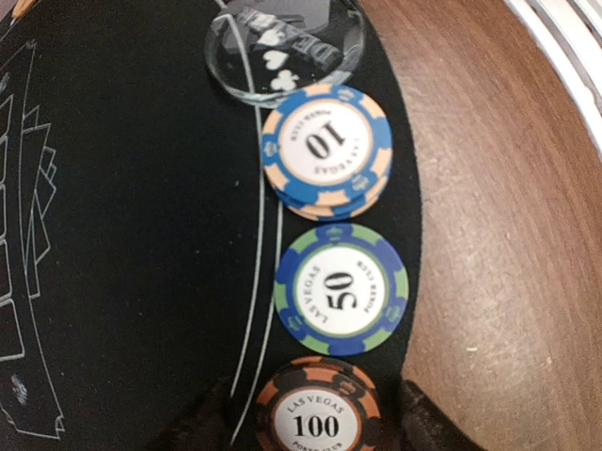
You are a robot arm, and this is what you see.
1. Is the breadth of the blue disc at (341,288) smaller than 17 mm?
No.
